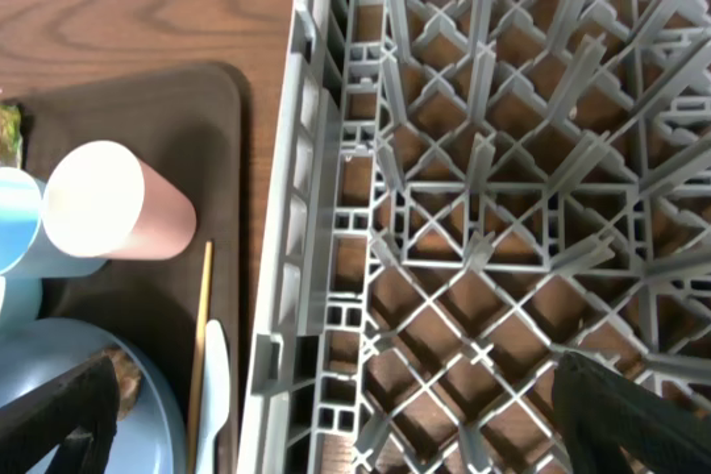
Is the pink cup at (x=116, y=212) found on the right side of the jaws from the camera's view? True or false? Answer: False.
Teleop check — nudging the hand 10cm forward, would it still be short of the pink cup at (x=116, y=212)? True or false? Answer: True.
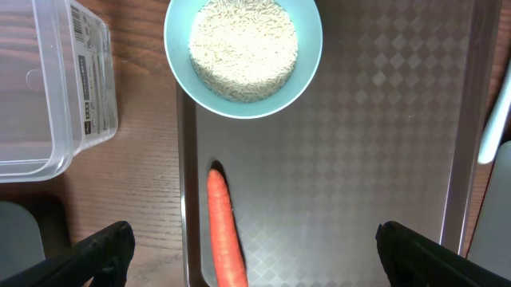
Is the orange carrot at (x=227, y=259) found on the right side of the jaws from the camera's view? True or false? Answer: False.
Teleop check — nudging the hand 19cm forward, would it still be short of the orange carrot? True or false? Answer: False.
